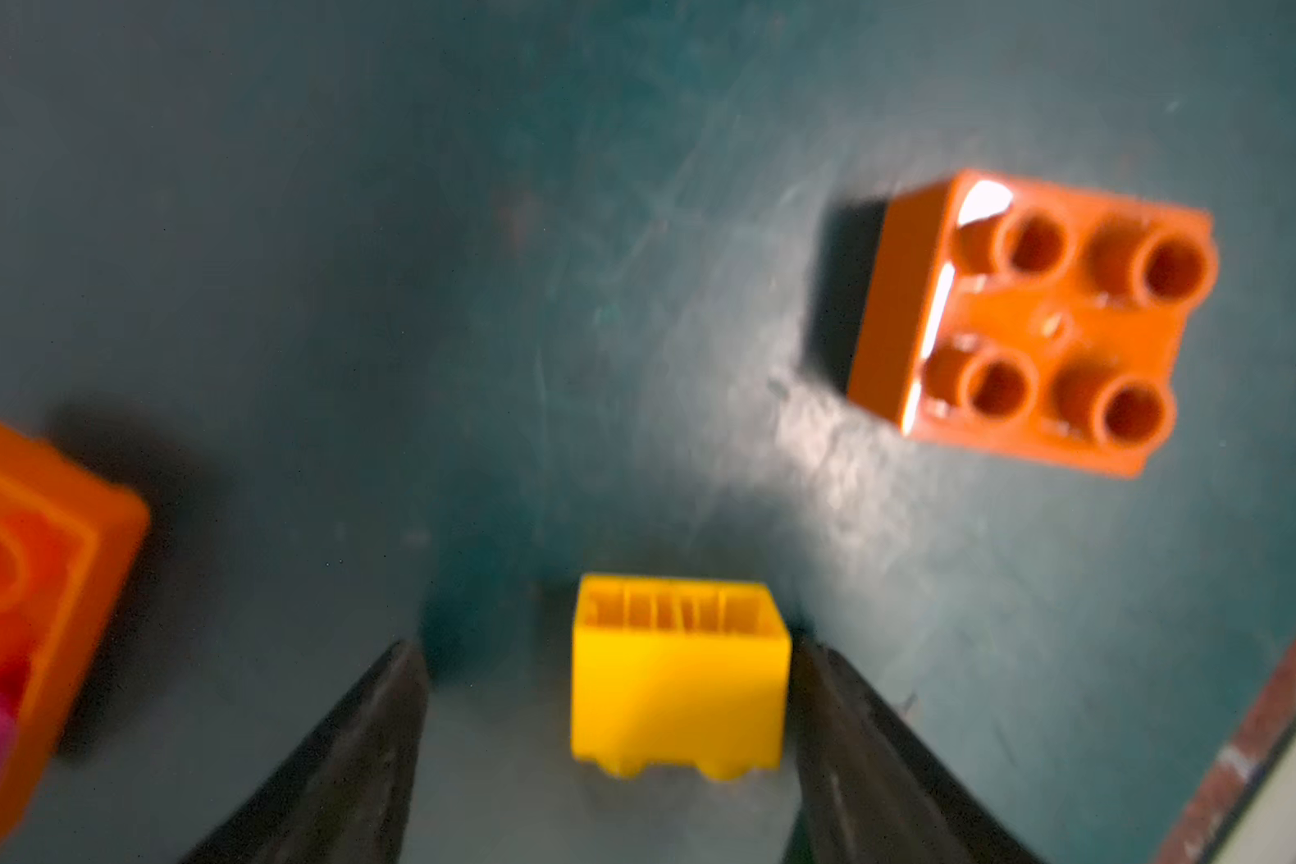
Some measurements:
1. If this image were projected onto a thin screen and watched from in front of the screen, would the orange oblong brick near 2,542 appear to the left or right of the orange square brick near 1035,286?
Left.
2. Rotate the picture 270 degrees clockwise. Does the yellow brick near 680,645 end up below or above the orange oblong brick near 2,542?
Above.
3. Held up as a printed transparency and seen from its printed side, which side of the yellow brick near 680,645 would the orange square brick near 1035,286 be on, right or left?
Right.
